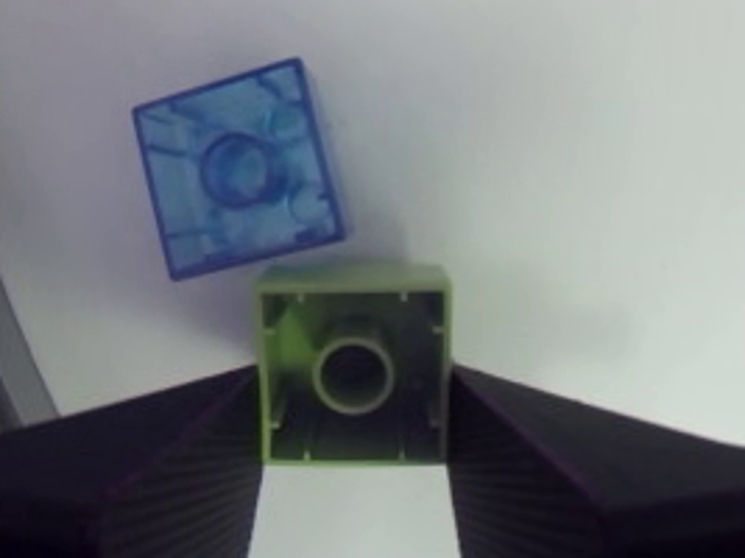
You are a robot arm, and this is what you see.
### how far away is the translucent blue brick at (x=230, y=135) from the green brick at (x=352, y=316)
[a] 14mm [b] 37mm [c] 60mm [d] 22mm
b

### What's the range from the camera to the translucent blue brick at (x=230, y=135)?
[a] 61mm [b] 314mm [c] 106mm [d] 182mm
c

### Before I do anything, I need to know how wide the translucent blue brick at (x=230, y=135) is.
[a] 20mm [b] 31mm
b

